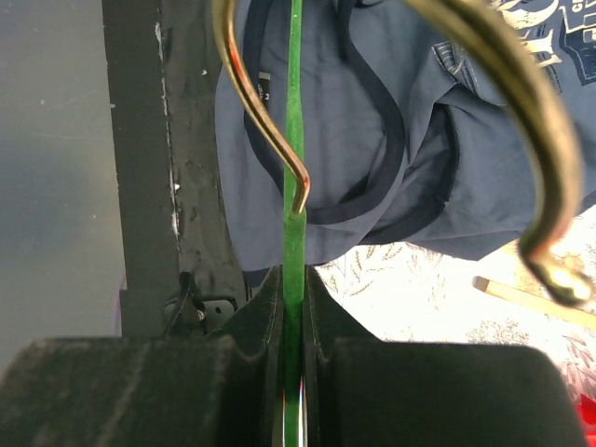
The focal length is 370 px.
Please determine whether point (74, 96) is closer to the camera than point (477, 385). No.
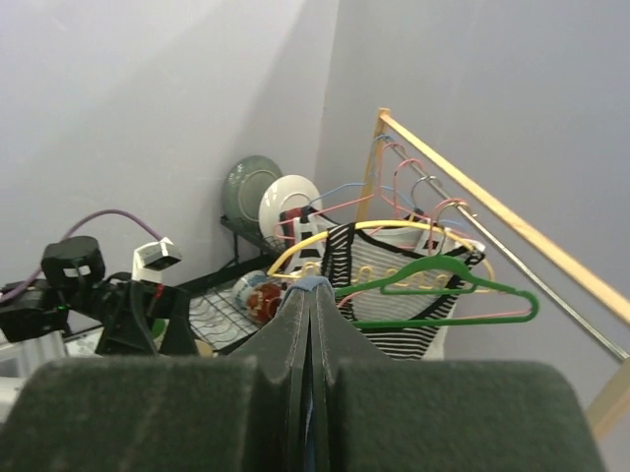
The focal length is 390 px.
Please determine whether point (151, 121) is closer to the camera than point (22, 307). No.
